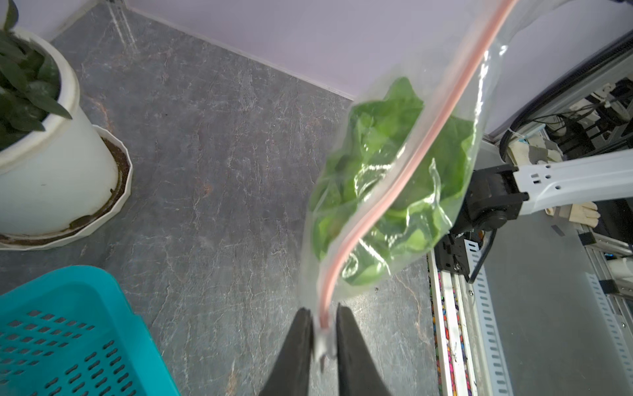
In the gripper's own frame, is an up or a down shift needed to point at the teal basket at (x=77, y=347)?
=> down
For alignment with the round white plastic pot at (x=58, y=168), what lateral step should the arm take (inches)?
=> 9.6 in left
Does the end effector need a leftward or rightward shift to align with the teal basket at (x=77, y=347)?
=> left
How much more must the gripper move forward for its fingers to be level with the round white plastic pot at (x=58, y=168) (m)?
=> around 0.134 m
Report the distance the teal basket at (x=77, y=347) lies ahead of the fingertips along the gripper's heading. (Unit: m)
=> around 0.076 m
